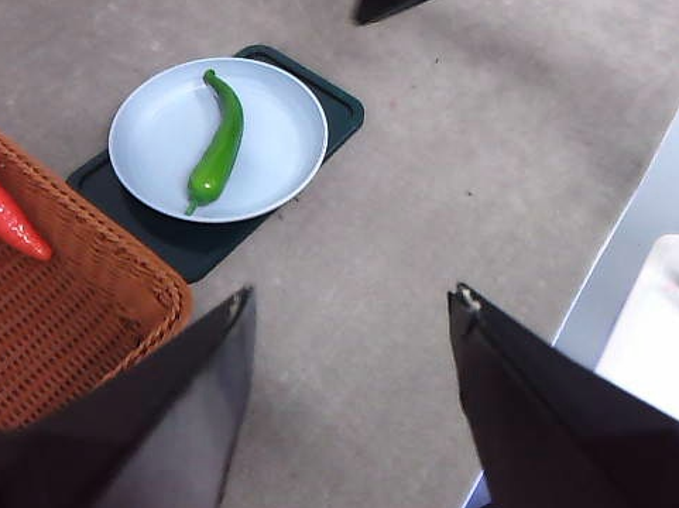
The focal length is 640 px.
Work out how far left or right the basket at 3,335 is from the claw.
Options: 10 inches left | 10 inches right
10 inches left
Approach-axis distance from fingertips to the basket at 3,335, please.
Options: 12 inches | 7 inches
12 inches
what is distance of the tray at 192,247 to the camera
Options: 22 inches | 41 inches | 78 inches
22 inches
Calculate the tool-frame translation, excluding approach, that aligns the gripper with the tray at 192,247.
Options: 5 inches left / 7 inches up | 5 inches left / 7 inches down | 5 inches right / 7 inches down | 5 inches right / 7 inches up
5 inches left / 7 inches down
